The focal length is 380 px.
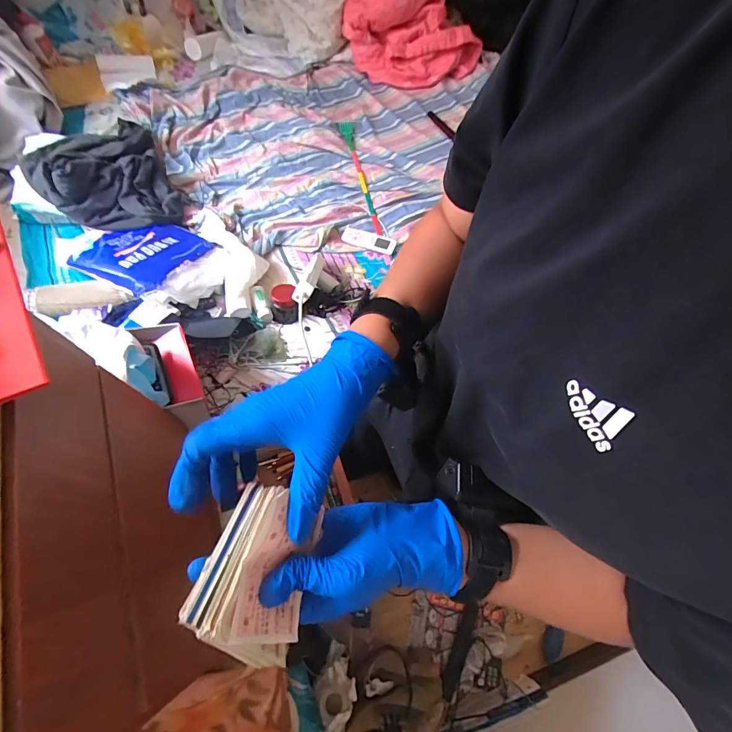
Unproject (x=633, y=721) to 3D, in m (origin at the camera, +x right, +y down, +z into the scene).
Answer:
(0.573, 0.763, 0.818)

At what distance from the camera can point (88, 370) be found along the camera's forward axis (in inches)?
18.60

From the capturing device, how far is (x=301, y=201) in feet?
4.074

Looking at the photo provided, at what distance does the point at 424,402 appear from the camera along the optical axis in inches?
14.44

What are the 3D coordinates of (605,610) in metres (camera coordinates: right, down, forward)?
(0.182, 0.185, 0.289)

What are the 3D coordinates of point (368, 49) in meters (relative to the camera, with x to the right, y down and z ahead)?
(0.008, -1.194, 1.437)

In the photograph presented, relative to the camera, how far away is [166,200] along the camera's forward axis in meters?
1.131

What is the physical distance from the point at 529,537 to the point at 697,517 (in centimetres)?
15.1

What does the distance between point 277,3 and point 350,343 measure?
2029 mm

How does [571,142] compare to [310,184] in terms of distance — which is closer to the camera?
[571,142]

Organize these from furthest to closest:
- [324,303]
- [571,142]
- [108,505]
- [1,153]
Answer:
1. [1,153]
2. [324,303]
3. [108,505]
4. [571,142]

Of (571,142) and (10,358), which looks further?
(10,358)

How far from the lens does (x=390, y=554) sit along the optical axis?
0.259 m

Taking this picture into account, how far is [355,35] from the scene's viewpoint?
1.385 metres

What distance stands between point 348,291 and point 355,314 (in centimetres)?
75.7

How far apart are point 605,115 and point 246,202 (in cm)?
125.2

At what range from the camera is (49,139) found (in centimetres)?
122.6

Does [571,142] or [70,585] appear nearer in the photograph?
[571,142]

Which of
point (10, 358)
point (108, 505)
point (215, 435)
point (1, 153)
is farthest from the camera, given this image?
point (1, 153)

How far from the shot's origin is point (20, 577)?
278mm

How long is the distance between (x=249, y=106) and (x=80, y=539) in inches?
65.72

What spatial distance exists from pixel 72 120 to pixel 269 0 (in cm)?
98.5

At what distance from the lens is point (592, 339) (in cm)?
19.5
